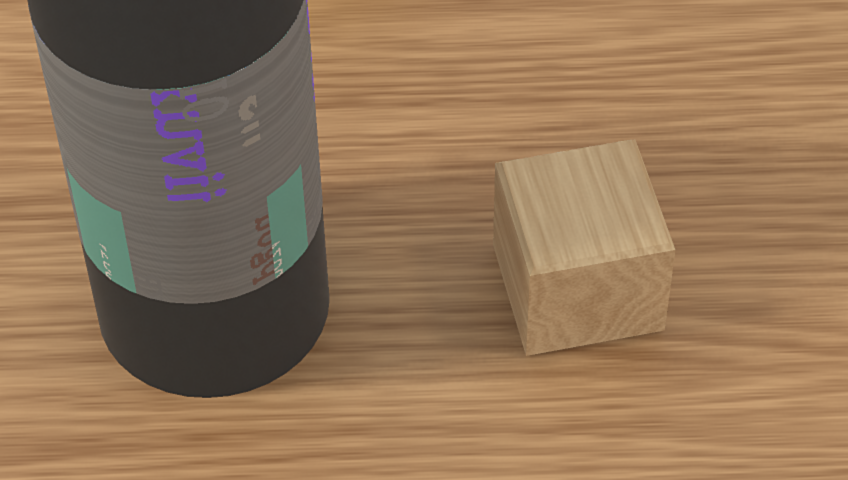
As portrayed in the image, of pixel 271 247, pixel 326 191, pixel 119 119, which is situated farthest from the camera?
pixel 326 191

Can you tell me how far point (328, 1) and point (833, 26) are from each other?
0.14 metres

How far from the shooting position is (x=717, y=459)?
0.52 meters

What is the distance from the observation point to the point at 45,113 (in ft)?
1.96

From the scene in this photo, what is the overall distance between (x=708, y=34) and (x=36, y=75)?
191mm

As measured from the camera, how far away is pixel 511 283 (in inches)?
21.45

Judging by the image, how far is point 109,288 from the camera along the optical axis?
515 mm

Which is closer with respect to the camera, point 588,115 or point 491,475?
point 491,475

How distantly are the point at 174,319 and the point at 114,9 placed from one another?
105 millimetres

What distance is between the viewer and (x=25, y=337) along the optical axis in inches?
21.61

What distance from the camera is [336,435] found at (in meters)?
0.53

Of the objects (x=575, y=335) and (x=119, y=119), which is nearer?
(x=119, y=119)

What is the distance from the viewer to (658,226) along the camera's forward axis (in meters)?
0.52

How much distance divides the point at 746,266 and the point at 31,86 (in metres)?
0.20

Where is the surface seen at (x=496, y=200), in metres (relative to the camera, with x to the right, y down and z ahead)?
(0.018, -0.010, 0.546)

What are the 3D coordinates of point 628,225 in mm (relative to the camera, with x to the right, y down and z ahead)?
(50, -4, 523)

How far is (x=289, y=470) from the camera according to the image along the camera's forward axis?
52.4 centimetres

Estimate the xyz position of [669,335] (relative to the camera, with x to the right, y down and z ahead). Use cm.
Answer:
(6.3, 2.4, 54.7)

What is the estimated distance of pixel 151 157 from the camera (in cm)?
46.4

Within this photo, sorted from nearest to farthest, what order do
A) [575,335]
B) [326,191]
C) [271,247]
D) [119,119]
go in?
[119,119] → [271,247] → [575,335] → [326,191]

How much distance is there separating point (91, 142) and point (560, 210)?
12.2cm

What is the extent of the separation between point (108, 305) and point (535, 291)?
104mm
